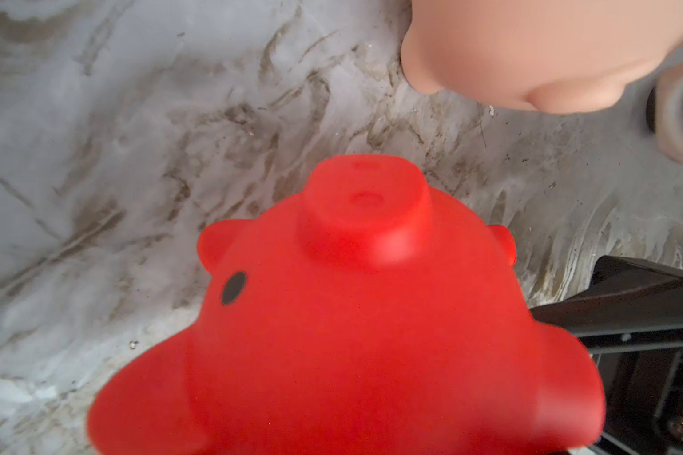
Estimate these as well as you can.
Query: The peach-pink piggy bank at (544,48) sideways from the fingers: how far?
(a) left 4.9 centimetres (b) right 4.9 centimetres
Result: b
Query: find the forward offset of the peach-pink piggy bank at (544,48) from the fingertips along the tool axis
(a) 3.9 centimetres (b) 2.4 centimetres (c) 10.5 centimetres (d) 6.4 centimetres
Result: a
